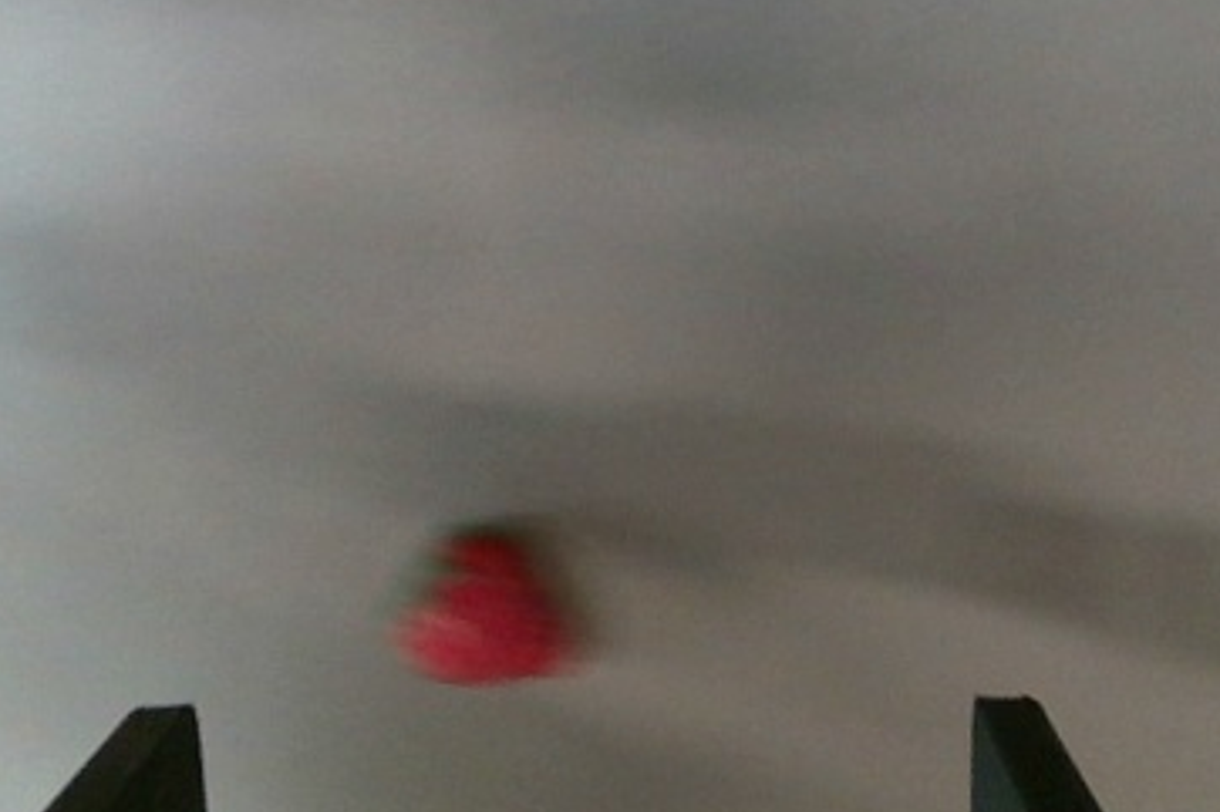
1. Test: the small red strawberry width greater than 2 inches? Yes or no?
No.
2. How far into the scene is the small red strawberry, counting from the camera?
11 inches.
